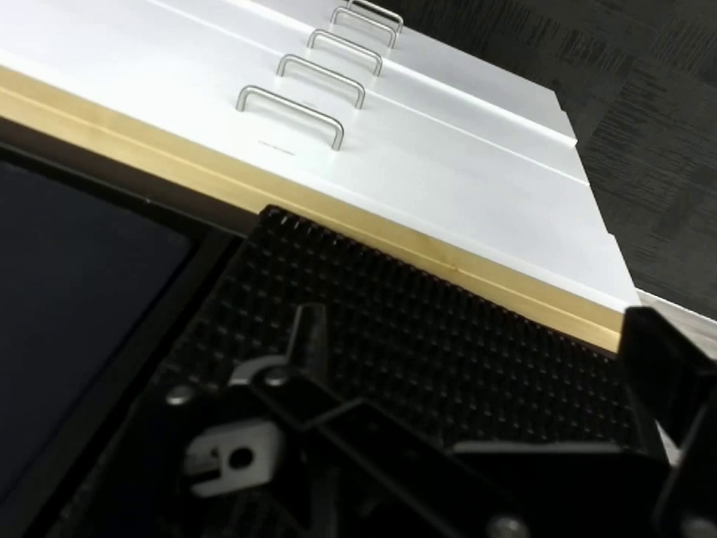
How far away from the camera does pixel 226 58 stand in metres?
0.653

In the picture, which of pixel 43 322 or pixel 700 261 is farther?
pixel 700 261

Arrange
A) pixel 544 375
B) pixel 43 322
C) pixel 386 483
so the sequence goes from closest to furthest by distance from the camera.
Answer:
pixel 386 483 → pixel 43 322 → pixel 544 375

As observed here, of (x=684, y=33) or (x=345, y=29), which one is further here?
(x=684, y=33)

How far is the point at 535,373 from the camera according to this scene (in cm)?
39.3

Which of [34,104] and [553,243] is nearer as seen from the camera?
[34,104]

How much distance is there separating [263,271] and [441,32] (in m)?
1.023

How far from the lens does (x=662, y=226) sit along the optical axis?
1.363 metres

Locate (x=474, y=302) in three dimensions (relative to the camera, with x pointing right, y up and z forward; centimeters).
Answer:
(9.1, -2.7, 42.8)

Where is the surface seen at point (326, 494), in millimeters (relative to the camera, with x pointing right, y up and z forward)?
(-6, -40, 97)

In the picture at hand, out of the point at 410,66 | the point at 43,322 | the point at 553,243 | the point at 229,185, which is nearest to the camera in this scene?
the point at 43,322

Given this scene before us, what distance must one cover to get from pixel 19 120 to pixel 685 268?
1.485 m

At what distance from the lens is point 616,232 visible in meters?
1.391

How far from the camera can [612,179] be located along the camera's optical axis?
1.320m

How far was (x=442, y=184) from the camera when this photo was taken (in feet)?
1.945

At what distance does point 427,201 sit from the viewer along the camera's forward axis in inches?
21.63

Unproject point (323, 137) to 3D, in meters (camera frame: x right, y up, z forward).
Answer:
(-0.037, 0.139, 0.580)

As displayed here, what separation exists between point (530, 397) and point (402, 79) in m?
0.601

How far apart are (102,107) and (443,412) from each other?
37.6 cm

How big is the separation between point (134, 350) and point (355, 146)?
339 millimetres

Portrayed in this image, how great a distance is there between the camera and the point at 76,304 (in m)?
0.355

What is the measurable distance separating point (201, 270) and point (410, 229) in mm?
189

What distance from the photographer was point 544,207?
645 mm
